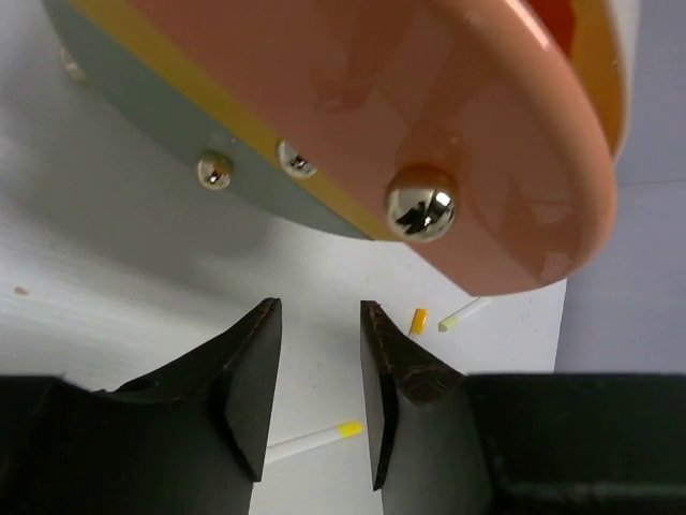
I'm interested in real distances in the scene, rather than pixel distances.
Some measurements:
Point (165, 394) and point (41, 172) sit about 0.228m from each other.
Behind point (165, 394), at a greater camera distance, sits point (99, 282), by 0.190m.
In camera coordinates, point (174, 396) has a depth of 0.066m.
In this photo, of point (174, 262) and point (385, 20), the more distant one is point (174, 262).
